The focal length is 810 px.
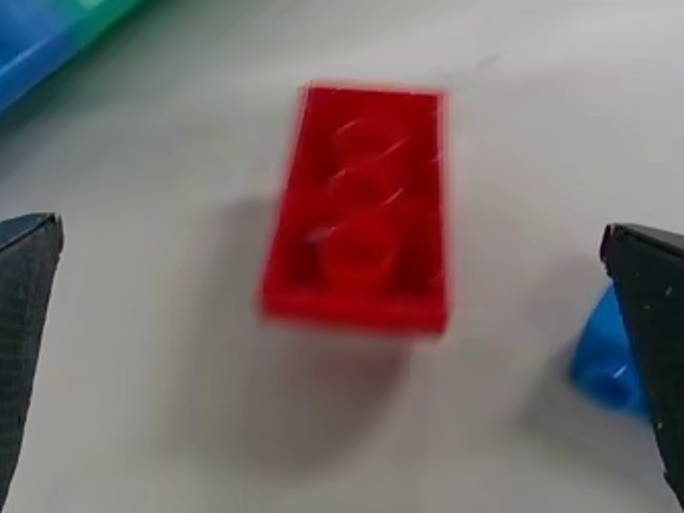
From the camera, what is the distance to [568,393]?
0.150 meters

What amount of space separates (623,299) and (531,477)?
4.7 centimetres

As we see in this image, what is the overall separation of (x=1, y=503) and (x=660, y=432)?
0.233ft

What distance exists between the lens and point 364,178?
158 millimetres

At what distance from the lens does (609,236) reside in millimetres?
109

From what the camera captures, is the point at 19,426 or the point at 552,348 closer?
the point at 19,426

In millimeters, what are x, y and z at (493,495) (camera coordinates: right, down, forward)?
(24, 39, 136)

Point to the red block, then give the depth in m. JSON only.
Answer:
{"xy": [362, 209], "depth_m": 0.153}

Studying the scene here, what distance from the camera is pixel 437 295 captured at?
0.137 m

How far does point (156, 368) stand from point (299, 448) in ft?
0.103

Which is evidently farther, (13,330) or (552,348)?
(552,348)

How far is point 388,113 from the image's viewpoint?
17.4cm

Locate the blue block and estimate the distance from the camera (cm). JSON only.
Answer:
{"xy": [605, 348], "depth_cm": 14.1}

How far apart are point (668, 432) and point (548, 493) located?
0.048m

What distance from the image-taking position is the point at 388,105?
174mm

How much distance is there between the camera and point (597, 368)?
0.143m

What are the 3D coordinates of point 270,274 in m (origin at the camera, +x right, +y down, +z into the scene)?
(-0.012, 0.003, 0.138)

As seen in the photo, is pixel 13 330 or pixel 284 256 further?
pixel 284 256

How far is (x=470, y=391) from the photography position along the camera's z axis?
5.90 inches
